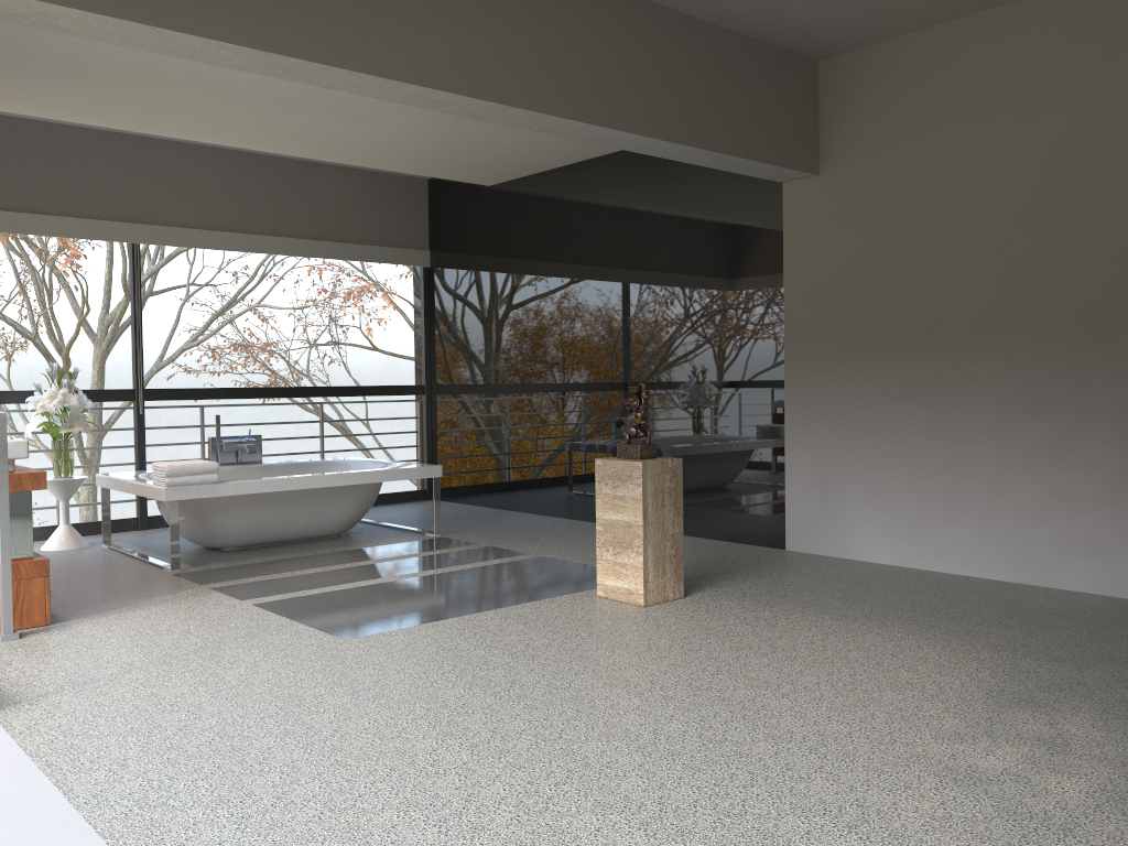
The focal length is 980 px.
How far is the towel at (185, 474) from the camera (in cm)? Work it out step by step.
Edges: (152, 474), (218, 470)
Actual size ≈ 40.0 cm
Size in the image = √((218 - 152)² + (474 - 470)²) = 66 px
Depth = focal length · actual size / size in the image = 980 · 40.0 / 66 = 593.9 cm
